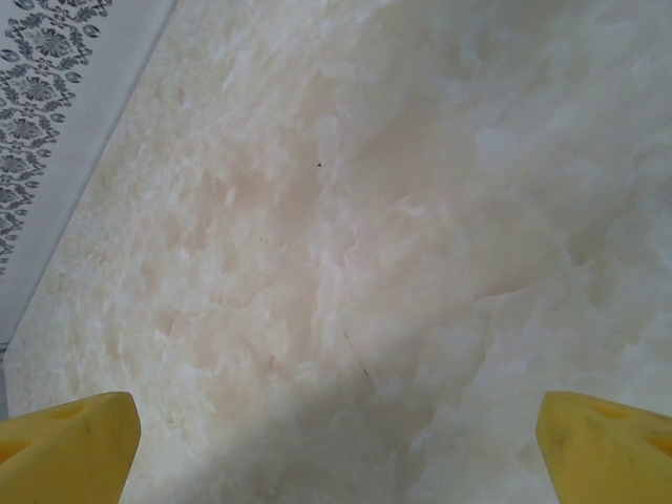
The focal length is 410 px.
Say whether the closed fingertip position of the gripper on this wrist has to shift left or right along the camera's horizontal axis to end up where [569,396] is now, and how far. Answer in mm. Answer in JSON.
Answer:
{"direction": "right", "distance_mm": 48}

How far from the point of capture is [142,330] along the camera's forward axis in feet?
1.35

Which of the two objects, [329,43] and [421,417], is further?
[329,43]

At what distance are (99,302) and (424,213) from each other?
1.425ft

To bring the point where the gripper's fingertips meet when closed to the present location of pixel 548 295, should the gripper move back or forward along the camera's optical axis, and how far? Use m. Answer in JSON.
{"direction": "forward", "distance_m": 0.079}

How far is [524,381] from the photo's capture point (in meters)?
0.18

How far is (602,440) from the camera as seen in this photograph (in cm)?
7.3

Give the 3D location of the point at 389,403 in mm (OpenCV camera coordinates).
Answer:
(28, 79, 221)

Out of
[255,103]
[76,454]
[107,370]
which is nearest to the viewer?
[76,454]

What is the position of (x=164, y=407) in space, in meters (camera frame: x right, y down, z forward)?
(-0.158, 0.139, 0.378)

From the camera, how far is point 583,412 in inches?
3.07

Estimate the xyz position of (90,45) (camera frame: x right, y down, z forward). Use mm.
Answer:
(-259, -222, 431)

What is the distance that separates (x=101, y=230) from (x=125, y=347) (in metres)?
0.15

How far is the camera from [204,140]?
0.35 meters

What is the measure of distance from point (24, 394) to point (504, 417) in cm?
79.8

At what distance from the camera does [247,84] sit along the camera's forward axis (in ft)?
1.03

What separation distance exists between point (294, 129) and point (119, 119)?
0.32m

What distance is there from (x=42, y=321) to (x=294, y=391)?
0.56 m

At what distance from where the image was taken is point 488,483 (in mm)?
185

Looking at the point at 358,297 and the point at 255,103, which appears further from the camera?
the point at 255,103

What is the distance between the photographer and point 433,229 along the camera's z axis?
0.21 m

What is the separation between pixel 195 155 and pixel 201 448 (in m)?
0.25

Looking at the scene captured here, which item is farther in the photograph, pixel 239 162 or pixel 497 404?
pixel 239 162

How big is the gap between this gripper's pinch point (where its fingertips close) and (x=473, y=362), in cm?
11.8

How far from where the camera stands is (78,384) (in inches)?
20.71

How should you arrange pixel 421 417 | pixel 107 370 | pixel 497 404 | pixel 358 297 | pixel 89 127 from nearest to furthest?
pixel 497 404, pixel 421 417, pixel 358 297, pixel 107 370, pixel 89 127

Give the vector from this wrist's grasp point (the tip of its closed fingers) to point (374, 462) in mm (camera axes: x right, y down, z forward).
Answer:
(20, 78, 132)
